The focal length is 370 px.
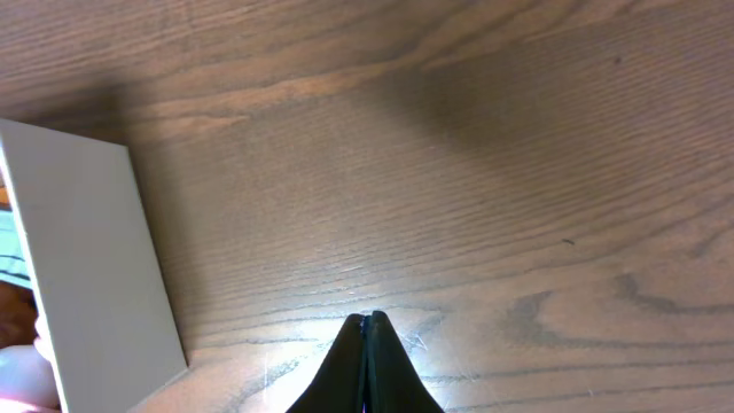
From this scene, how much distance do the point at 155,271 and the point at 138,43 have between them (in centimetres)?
18.6

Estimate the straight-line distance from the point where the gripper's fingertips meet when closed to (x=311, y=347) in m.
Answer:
0.21

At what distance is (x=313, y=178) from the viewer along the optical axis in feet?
0.94

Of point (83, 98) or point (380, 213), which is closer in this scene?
point (380, 213)

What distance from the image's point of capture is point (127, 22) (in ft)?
0.99

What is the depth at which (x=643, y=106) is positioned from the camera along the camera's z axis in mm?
263

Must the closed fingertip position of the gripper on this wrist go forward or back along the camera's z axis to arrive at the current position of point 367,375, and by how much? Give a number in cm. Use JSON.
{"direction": "back", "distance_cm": 2.2}

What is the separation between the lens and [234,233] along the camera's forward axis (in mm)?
291

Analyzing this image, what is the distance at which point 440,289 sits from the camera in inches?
10.82

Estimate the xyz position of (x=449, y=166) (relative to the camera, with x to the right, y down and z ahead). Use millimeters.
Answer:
(63, -28, 276)

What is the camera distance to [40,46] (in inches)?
12.16

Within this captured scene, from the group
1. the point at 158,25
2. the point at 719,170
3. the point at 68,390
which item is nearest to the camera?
the point at 68,390

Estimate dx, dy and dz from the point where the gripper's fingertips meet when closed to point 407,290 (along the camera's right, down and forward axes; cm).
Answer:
(3.3, 2.9, 18.2)

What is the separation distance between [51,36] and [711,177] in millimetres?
522

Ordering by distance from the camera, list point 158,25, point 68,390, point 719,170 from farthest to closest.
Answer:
point 158,25, point 719,170, point 68,390

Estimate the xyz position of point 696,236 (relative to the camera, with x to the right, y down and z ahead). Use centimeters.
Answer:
(23.3, 2.2, 25.8)

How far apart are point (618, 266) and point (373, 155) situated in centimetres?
19.3

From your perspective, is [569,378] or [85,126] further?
[85,126]

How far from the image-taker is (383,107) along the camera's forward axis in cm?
28.1

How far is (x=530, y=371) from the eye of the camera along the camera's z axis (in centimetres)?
26.8

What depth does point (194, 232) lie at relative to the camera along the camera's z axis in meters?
0.29

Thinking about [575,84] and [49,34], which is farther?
[49,34]

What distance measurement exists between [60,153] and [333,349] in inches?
9.90

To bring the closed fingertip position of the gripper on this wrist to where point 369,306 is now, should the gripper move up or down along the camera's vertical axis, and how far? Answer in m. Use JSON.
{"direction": "down", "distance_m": 0.042}

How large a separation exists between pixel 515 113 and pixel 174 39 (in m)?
0.27

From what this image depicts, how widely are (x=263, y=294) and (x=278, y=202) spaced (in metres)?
0.07

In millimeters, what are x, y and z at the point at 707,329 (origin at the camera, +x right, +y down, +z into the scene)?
(239, 87, 257)
